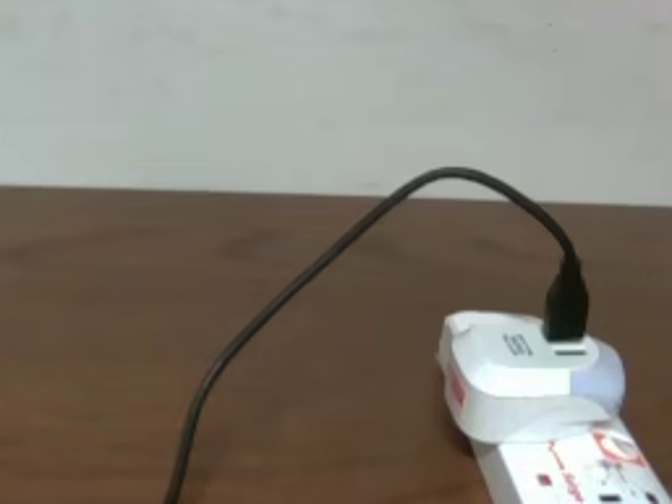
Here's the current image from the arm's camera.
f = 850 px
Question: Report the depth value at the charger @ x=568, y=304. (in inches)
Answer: Approximately 14.0 in.

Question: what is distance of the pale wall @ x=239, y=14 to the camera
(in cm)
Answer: Approximately 57.1 cm.

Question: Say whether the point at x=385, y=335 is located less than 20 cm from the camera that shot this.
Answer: Nope.

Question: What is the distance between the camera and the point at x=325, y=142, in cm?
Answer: Approximately 61.6 cm.

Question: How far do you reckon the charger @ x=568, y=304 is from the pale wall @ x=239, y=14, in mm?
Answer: Approximately 322 mm.

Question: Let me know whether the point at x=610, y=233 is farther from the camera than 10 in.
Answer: Yep.

